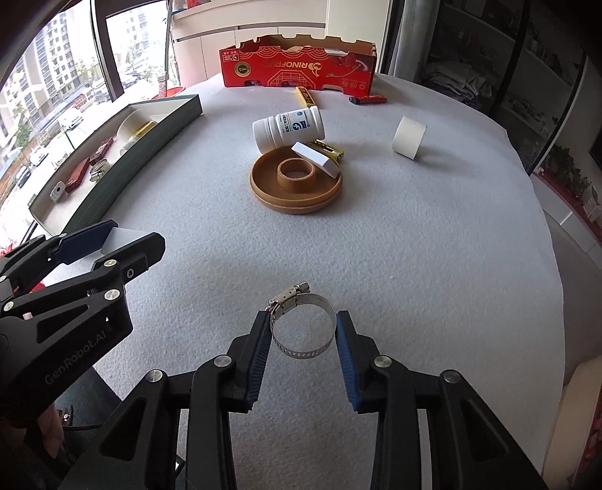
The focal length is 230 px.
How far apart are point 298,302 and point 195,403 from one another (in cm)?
8.7

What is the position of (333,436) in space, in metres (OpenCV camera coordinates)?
(0.018, 0.110, 0.111)

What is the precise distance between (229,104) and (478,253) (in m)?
0.409

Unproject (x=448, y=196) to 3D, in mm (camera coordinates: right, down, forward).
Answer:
(162, -69, 216)

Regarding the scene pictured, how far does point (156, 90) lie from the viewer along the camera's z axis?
1064 mm

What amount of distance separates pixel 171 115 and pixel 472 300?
0.407m

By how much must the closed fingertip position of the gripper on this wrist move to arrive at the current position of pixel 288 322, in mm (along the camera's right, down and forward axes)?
(-11, 6, 19)

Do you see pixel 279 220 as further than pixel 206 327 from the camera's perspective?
Yes

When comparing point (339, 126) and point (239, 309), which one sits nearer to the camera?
point (239, 309)

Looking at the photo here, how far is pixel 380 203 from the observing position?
0.668 feet

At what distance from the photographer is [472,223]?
20.0 centimetres

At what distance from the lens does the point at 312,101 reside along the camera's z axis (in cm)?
30.0

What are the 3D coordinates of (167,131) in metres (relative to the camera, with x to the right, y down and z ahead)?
(-0.187, -0.173, 0.244)

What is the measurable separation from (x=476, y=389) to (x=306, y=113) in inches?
11.26

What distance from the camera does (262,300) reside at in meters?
0.156

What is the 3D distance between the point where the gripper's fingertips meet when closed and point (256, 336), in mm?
41

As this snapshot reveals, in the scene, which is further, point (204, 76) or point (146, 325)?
point (204, 76)

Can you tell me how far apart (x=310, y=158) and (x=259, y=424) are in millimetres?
207

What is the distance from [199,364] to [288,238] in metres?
0.114

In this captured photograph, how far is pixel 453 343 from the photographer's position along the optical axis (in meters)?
0.140

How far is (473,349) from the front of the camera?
0.450 feet

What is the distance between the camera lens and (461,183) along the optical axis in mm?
232

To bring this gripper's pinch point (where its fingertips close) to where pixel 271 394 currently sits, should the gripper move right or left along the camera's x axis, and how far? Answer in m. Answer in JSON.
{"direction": "left", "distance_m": 0.021}

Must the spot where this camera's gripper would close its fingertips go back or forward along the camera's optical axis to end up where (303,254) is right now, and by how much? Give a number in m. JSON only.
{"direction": "forward", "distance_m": 0.045}

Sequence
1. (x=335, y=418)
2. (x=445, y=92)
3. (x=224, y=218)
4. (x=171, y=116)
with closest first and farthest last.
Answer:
(x=335, y=418) < (x=224, y=218) < (x=171, y=116) < (x=445, y=92)

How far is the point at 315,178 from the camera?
200mm

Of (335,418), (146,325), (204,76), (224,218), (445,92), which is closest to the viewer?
(335,418)
